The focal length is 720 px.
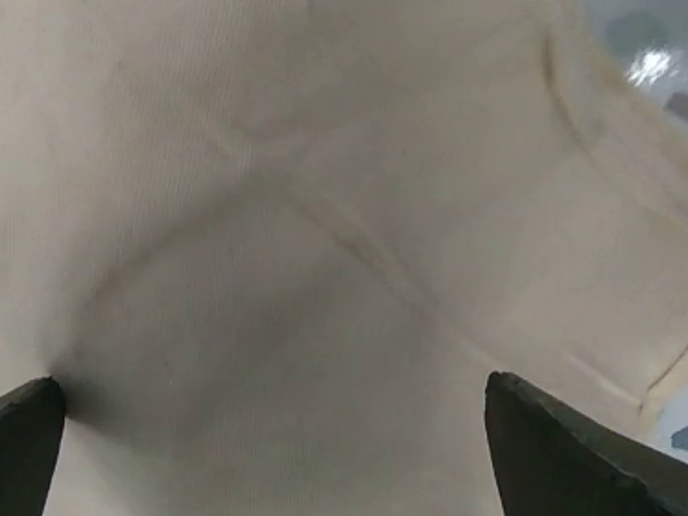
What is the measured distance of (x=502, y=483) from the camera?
0.139 metres

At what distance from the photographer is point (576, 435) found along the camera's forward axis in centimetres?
10.8

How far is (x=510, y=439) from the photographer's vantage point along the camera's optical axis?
0.436 ft

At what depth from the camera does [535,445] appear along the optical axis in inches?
4.67

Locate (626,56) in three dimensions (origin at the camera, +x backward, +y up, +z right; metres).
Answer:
(-0.190, 0.053, 0.073)

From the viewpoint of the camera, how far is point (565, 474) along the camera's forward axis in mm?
106

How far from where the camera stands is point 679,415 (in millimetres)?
239

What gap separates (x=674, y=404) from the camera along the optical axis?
237 mm

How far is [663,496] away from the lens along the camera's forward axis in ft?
0.280

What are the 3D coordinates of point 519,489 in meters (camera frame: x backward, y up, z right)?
(-0.128, -0.041, 0.031)

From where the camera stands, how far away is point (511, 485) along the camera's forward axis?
0.432 ft
